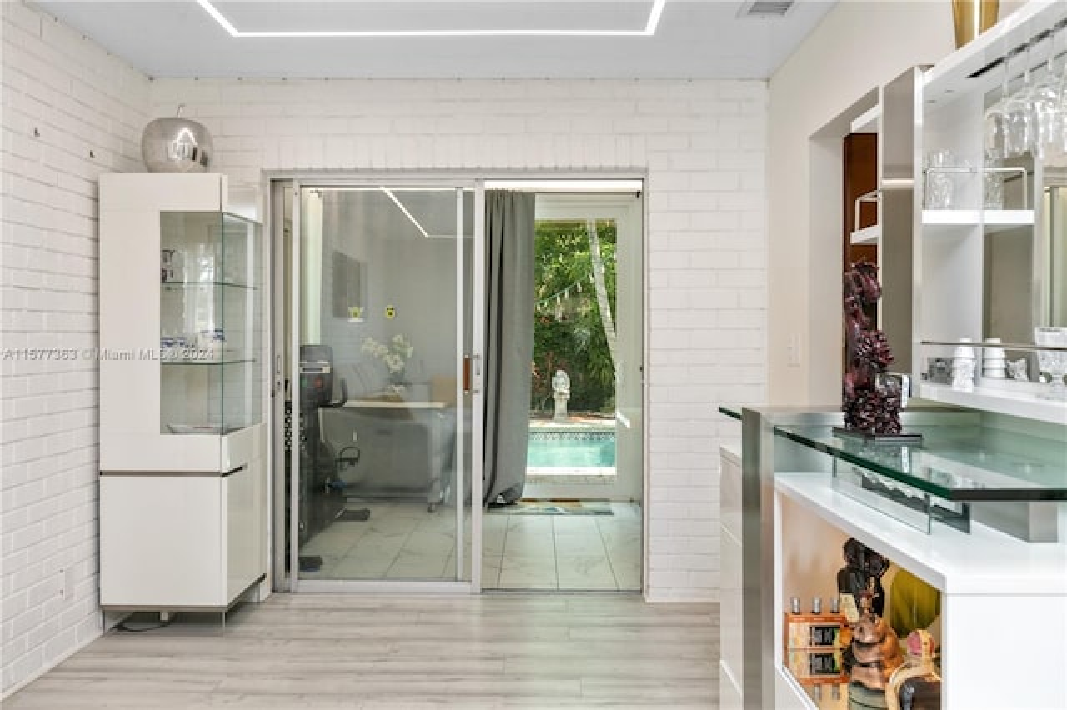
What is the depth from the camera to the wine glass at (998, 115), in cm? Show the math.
Opposite edges: (1002, 62), (1000, 160)
Real span across the line of sight ≈ 22.2 cm
Span in pixels = √((1002 − 1000)² + (160 − 62)²) = 98 px
Focal length ≈ 800 px
Depth = focal length × real span / span in pixels = 800 × 22.2 / 98 = 181.2 cm
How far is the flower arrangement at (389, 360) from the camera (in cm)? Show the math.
Opposite edges: (361, 348), (414, 348)
Real span across the line of sight ≈ 28.0 cm
Span in pixels = 414 − 361 = 53 px
Depth = focal length × real span / span in pixels = 800 × 28.0 / 53 = 422.6 cm
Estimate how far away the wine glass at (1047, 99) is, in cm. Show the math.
Opposite edges: (1052, 36), (1052, 162)
Real span across the line of sight ≈ 26.2 cm
Span in pixels = 162 − 36 = 126 px
Depth = focal length × real span / span in pixels = 800 × 26.2 / 126 = 166.3 cm
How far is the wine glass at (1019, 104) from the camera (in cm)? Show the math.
Opposite edges: (1026, 52), (1023, 154)
Real span across the line of sight ≈ 22.1 cm
Span in pixels = √((1026 − 1023)² + (154 − 52)²) = 102 px
Depth = focal length × real span / span in pixels = 800 × 22.1 / 102 = 173.3 cm
